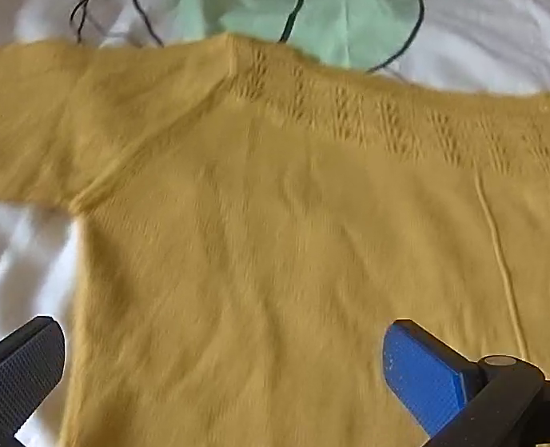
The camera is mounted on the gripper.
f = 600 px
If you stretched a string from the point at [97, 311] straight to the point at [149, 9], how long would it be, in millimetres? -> 259 mm
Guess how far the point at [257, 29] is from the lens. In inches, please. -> 16.2 in
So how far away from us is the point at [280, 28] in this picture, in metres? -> 0.416 m
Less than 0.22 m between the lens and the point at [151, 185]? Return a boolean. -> False
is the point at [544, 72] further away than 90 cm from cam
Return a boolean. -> False
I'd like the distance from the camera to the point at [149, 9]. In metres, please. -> 0.410 m
